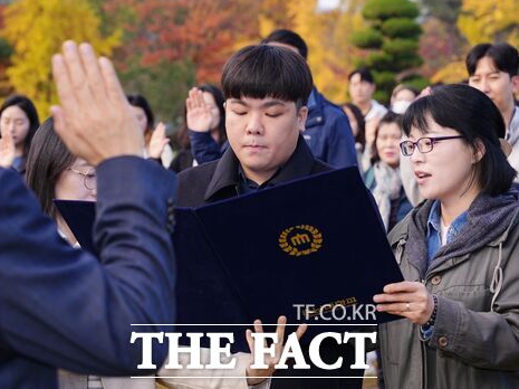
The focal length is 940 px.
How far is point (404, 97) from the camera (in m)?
9.469
